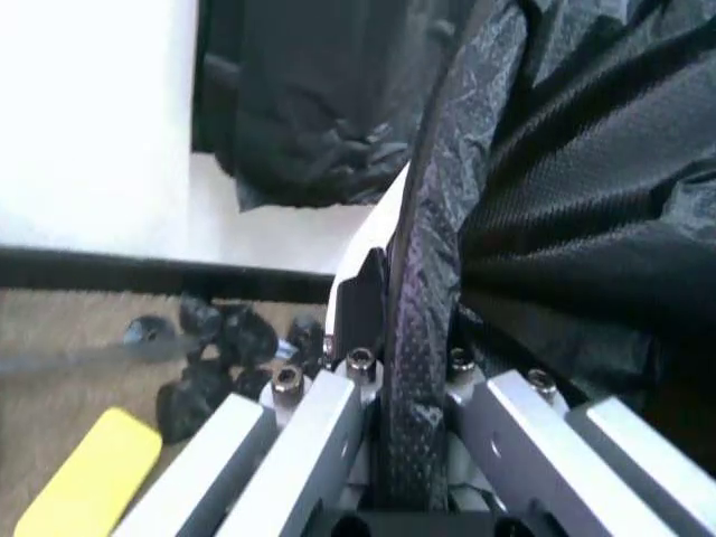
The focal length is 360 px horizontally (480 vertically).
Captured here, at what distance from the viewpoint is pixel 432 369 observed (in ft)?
0.28

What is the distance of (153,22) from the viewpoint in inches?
13.38

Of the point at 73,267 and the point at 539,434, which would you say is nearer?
the point at 539,434

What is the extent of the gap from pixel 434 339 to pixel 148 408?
0.46 meters

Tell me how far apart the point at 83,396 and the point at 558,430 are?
500mm

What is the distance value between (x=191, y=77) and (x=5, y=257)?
284mm

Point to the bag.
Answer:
(431, 279)

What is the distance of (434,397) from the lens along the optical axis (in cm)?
8.3

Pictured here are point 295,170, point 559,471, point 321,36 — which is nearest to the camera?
point 559,471

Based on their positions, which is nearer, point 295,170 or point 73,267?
point 295,170

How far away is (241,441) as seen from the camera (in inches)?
2.83

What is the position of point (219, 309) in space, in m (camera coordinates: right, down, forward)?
(-0.209, 0.044, 0.547)

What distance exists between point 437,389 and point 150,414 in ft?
1.48

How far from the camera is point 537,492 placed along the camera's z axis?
0.07m

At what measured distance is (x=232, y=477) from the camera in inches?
2.73

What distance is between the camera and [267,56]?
1.065ft

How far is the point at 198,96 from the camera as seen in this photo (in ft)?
1.18

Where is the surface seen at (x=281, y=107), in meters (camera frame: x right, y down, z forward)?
(-0.072, -0.117, 0.345)
